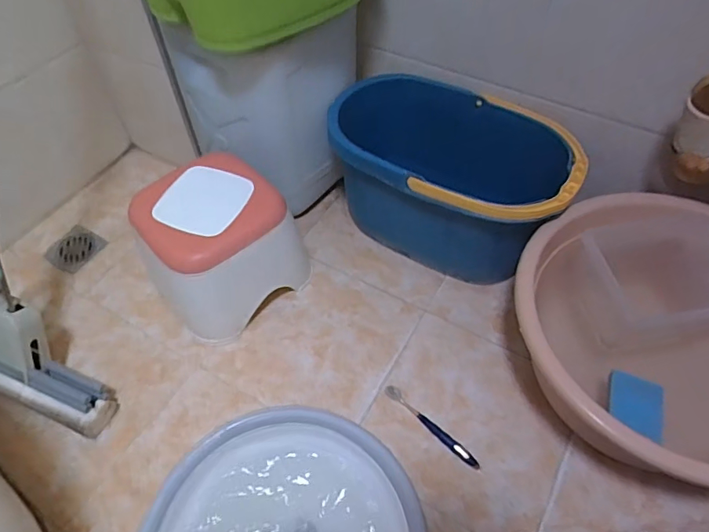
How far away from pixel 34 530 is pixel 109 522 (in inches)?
3.81

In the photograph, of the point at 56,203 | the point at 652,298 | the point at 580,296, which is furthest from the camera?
the point at 56,203

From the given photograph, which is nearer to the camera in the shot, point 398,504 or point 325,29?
point 398,504

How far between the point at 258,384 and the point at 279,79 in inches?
19.80

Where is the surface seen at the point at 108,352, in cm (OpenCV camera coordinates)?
(-43.5, 15.3, 86.7)

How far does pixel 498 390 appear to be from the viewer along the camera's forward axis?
2.632 feet

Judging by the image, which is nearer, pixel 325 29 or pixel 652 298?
pixel 325 29

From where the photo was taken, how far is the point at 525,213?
72.7 centimetres

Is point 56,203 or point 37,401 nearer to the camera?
point 37,401

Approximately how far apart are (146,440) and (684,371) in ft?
3.000

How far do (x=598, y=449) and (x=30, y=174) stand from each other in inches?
45.37

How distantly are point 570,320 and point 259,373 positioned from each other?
1.711 ft

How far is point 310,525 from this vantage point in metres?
0.660

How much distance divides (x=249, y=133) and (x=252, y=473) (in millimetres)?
556

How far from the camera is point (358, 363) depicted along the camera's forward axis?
84.0cm

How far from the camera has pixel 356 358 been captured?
2.771ft

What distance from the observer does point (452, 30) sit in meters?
0.873

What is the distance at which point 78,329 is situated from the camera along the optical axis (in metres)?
0.892

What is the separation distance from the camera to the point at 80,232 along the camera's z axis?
1.036m

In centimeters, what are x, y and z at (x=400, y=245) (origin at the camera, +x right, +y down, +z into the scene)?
(9.0, -3.9, 96.6)

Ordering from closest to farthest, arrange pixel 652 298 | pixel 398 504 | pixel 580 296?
1. pixel 398 504
2. pixel 580 296
3. pixel 652 298

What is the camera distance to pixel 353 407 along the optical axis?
31.58 inches

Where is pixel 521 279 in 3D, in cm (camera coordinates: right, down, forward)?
(24.1, 2.0, 70.7)
